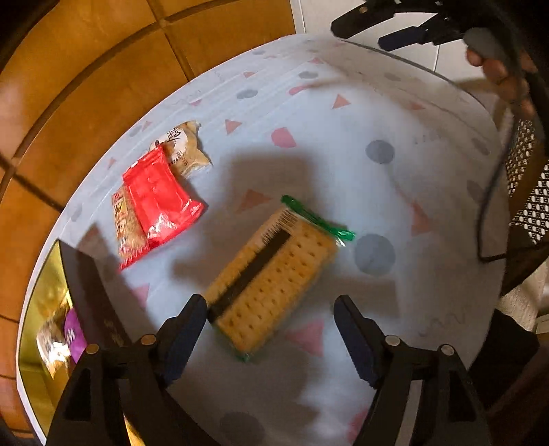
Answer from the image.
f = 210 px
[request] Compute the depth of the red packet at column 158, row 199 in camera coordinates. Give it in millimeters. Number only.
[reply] 167
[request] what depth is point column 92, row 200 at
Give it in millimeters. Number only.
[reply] 227
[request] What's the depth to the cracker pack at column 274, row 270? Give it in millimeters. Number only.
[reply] 125
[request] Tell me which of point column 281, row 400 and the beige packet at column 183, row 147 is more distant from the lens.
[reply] beige packet at column 183, row 147
